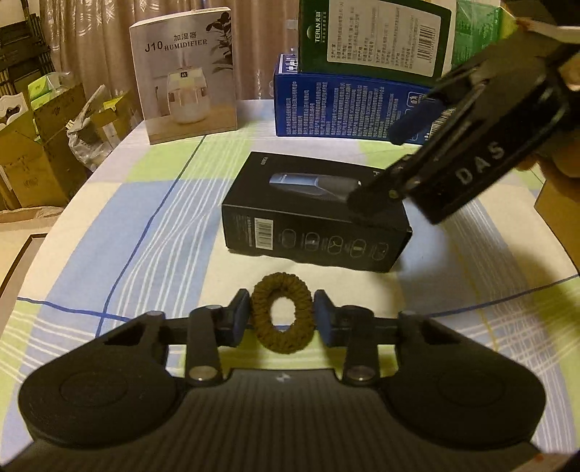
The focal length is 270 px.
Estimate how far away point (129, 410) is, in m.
0.04
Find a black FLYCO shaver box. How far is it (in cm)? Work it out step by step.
Pixel: (314, 212)
Edges: (223, 199), (410, 224)
Span in the image = √((410 - 223)² + (224 - 199)²) = 189 px
Physical span ≈ 12.8 cm
Distance = focal length · physical span / span in the image = 270 · 12.8 / 189 = 18.3 cm
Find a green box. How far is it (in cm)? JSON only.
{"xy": [373, 35], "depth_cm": 25.6}
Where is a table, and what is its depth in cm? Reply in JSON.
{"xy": [90, 225], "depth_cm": 22.8}
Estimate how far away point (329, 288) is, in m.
0.18
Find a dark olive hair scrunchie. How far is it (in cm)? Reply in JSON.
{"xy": [282, 318], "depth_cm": 16.5}
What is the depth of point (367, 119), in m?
0.34
